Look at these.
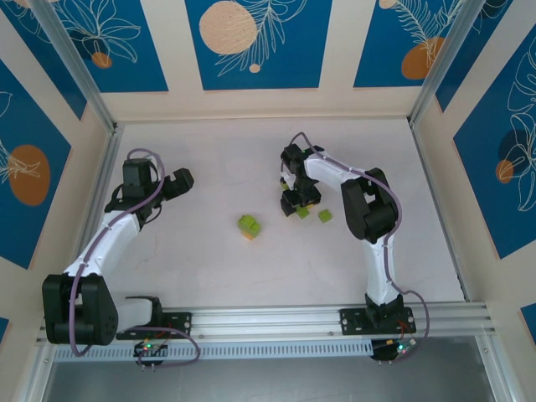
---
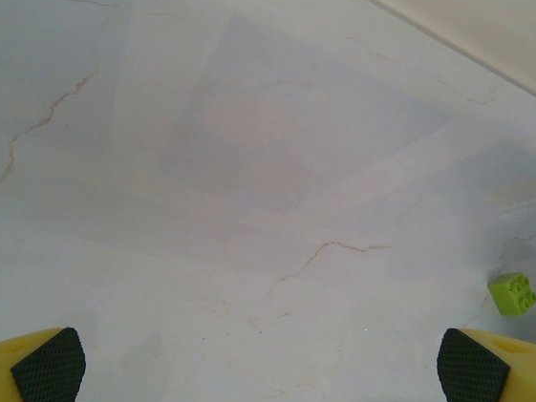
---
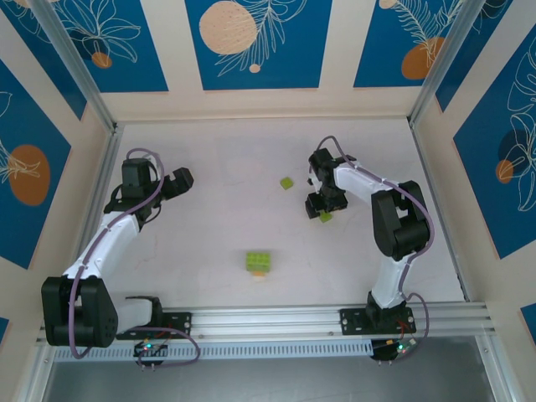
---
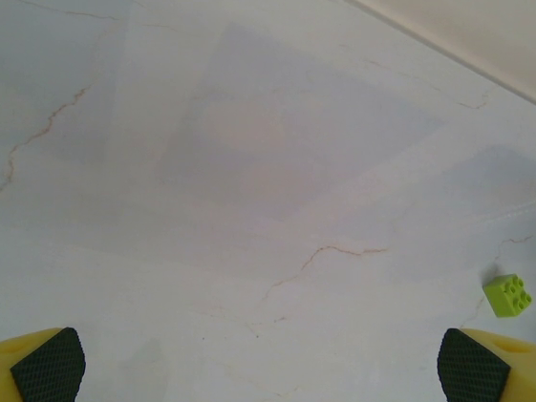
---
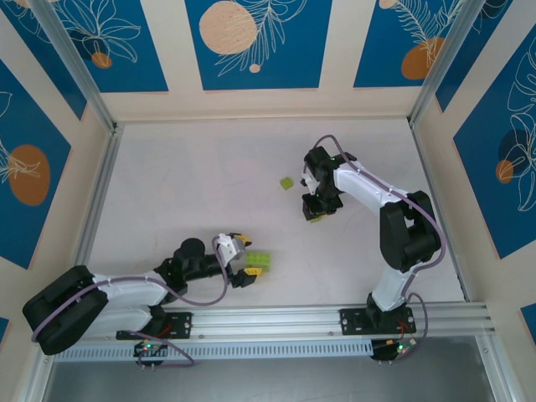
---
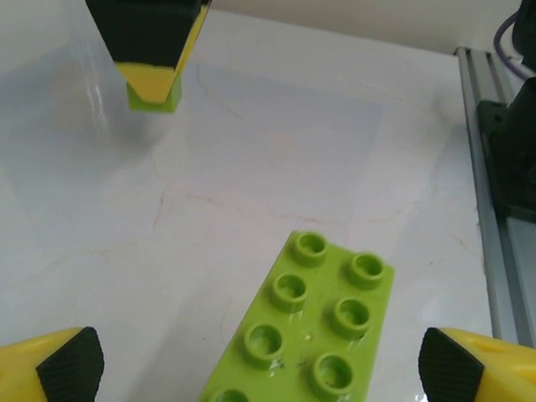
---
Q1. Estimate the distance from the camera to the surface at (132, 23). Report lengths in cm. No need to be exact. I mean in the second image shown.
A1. 28 cm

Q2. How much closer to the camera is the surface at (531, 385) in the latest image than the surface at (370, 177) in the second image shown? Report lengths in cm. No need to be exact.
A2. 28 cm

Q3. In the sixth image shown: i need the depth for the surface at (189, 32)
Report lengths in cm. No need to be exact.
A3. 21 cm

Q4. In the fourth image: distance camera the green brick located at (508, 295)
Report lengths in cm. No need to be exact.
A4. 36 cm

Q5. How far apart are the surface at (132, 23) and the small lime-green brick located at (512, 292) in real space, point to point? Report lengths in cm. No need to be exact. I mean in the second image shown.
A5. 41 cm

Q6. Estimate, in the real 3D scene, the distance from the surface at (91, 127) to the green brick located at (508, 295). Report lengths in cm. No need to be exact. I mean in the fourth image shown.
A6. 39 cm

